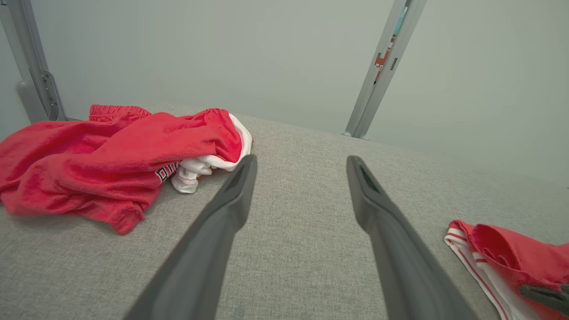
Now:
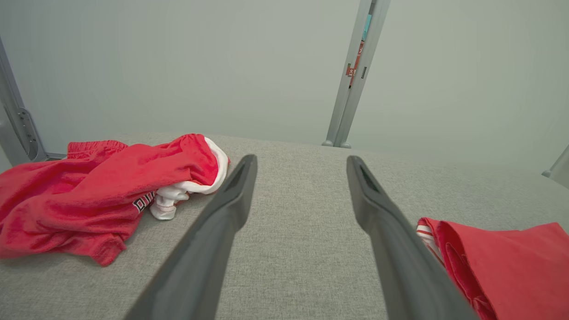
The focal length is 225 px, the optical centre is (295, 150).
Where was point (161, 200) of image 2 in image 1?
[184, 172]
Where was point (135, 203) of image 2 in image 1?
[157, 172]
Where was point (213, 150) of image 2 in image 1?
[237, 128]
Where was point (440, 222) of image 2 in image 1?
[478, 226]
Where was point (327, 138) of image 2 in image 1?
[346, 129]
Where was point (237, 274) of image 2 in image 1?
[259, 258]
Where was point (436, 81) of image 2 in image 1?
[469, 81]
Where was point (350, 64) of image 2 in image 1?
[380, 54]
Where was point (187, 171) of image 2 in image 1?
[212, 144]
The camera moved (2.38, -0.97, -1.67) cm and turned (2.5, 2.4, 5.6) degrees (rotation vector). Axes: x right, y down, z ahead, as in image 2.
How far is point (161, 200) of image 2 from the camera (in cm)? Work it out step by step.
Match in image 1: (184, 172)
Lens distortion: small
With the camera's turn undone = (184, 172) rotated by (-2.5, -2.4, -5.6) degrees = (175, 194)
Shift in x = 175 - 161 = 14 px
Pixels from centre = 175 - 295 = -120 px
Depth = (focal length · move right - pixels from centre · move ahead) / shift = (225 · 2.38 - (-120) · (-1.67)) / 14 = (535.5 - 200.4) / 14 = 335.1 / 14 = 23.9 cm
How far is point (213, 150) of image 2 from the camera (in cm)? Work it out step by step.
Match in image 1: (237, 128)
Lens distortion: small
With the camera's turn undone = (237, 128) rotated by (-2.5, -2.4, -5.6) degrees = (226, 144)
Shift in x = 226 - 213 = 13 px
Pixels from centre = 226 - 295 = -69 px
Depth = (focal length · move right - pixels from centre · move ahead) / shift = (225 · 2.38 - (-69) · (-1.67)) / 13 = (535.5 - 115.23) / 13 = 420.27 / 13 = 32.3 cm
